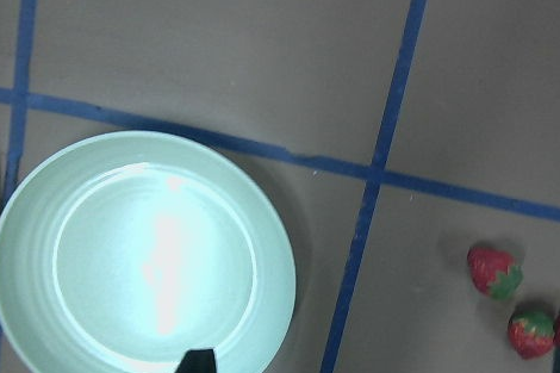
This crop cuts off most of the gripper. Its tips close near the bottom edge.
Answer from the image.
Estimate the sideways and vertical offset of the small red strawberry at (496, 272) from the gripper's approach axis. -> You'd move 8.6 centimetres right and 3.6 centimetres down.
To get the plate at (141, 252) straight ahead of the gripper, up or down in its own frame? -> Shift down.
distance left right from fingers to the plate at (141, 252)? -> 15.4 centimetres left, more or less.
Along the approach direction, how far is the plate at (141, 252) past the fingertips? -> Around 21.6 centimetres to go.
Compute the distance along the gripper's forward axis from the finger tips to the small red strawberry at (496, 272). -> Looks like 21.3 centimetres.
